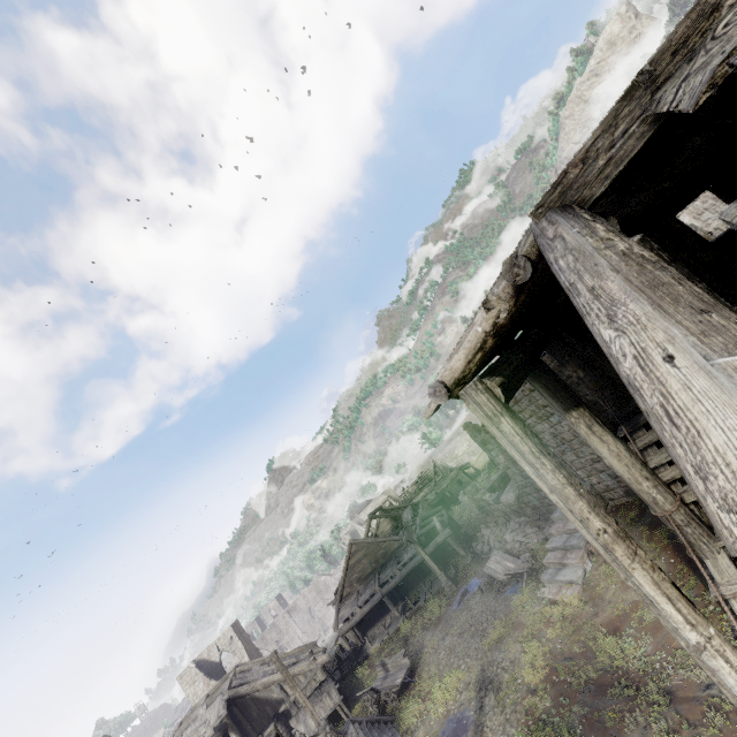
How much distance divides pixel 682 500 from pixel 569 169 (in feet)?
18.6

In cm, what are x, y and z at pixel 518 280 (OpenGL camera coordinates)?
(160, 94, -393)

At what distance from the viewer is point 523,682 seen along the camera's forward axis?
1327 centimetres

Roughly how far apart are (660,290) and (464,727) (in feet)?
61.0

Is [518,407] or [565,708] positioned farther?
[518,407]

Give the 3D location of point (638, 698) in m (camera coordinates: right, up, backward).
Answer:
(7.34, -8.97, -10.02)

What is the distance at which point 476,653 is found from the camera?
56.5 feet

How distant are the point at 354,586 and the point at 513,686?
19.5m

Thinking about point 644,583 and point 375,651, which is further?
point 375,651

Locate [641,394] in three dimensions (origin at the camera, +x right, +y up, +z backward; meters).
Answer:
(1.31, -0.12, -1.76)

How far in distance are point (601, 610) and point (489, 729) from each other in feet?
19.3

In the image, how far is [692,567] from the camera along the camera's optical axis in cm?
1226

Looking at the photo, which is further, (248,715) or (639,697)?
(248,715)

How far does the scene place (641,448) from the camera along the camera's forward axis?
7047 millimetres

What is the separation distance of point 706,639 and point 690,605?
32 centimetres

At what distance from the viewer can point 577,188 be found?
3416 millimetres

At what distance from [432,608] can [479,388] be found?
83.1ft

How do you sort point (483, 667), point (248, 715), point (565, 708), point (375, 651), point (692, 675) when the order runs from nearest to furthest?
1. point (692, 675)
2. point (565, 708)
3. point (483, 667)
4. point (248, 715)
5. point (375, 651)

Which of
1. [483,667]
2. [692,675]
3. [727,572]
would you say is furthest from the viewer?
[483,667]

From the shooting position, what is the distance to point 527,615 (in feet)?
54.2

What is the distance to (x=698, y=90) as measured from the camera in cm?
254

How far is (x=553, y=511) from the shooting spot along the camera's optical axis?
69.9ft

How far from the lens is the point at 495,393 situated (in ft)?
15.9
